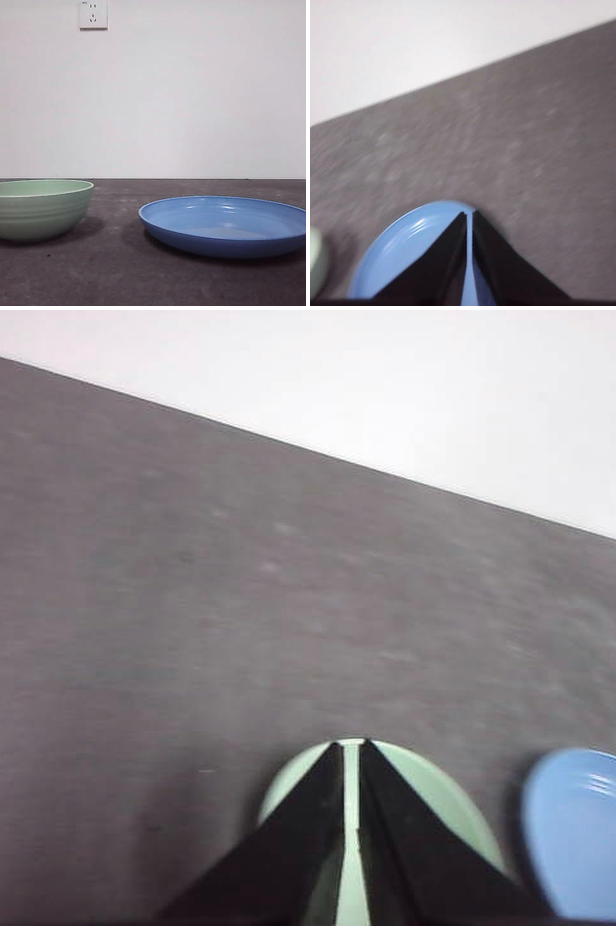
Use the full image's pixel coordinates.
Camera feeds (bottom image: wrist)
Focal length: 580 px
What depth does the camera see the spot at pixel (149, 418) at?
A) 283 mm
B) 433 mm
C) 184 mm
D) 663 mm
D
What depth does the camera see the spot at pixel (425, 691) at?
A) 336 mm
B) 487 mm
B
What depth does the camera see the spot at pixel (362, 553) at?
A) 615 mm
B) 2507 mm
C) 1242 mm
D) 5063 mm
A
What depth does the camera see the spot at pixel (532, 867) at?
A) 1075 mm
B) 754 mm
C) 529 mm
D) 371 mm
D
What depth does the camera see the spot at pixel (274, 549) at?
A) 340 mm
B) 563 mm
B
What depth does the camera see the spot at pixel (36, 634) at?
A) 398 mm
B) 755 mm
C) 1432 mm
A
